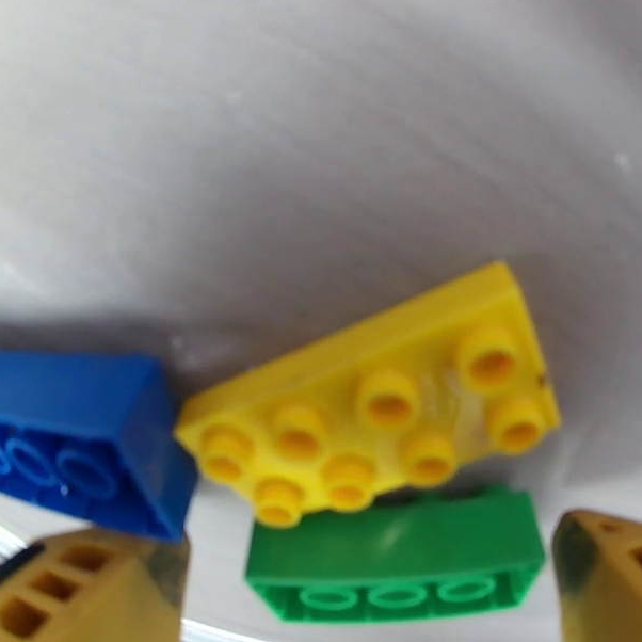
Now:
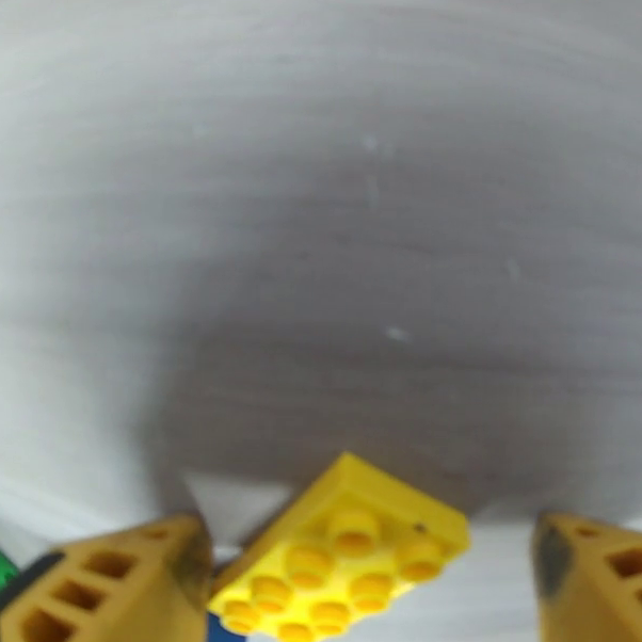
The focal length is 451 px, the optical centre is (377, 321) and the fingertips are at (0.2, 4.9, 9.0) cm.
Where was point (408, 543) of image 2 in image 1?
[518, 395]
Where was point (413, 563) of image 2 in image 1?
[512, 424]
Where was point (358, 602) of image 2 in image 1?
[408, 463]
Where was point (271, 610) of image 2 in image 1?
[276, 455]
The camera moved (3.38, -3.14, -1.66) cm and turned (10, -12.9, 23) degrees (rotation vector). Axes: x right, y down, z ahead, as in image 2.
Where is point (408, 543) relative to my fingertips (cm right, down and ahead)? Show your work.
In image 1: (518, 395)
Lens distortion: small
Without the rotation = (518, 395) rotated by (-10, 12.9, -23) degrees = (684, 397)
Parallax in x = 684 − 408 = 276 px
Pixels from centre = 684 − 377 = 307 px
Depth = (focal length × move right − pixels from centre × move ahead) / parallax = (451 × 3.38 − 307 × (-1.66)) / 276 = (1524.38 − (-509.62)) / 276 = 2034 / 276 = 7.4 cm
Right of the camera ≈ 0.6 cm
Down from the camera ≈ 4.0 cm
Offset = (right, down, depth) − fingertips = (0.6, 4.0, 7.4) − (0.2, 4.9, 9.0) = (0.4, -0.9, -1.6) cm
Between the fingers? maybe
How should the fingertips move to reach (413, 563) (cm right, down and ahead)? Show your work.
In image 1: (512, 424)
Lens distortion: small
Without the rotation = (512, 424) rotated by (-10, 12.9, -23) degrees = (694, 431)
Parallax in x = 694 − 413 = 281 px
Pixels from centre = 694 − 377 = 317 px
Depth = (focal length × move right − pixels from centre × move ahead) / parallax = (451 × 3.38 − 317 × (-1.66)) / 281 = (1524.38 − (-526.22)) / 281 = 2050.6 / 281 = 7.3 cm
Right of the camera ≈ 0.7 cm
Down from the camera ≈ 4.4 cm
Offset = (right, down, depth) − fingertips = (0.7, 4.4, 7.3) − (0.2, 4.9, 9.0) = (0.5, -0.5, -1.7) cm
Between the fingers? maybe
